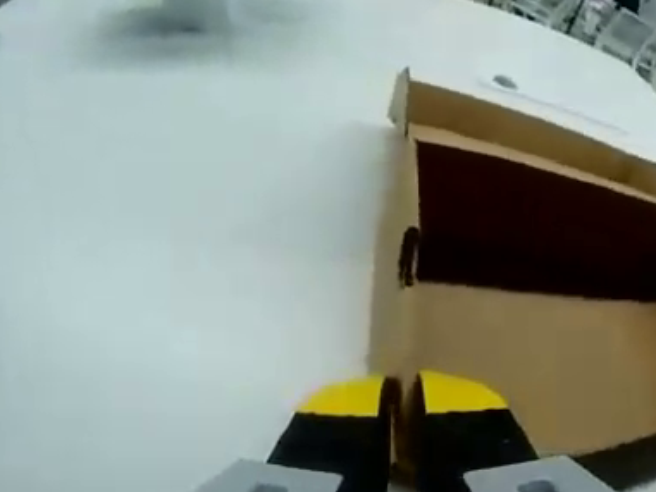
Query: Give the depth of point (434, 325) relative to the camera. Answer in cm. Round it.
Result: 20
Query: camera to point (484, 301) distance pls
Answer in cm. Round it.
Result: 21
Query: Quick one: depth of point (209, 233) (cm)? Round it.
Result: 24
Query: the depth at point (346, 472) (cm)? Round it.
Result: 7
Query: Camera-to-point (622, 382) range (cm)? Round it.
Result: 17
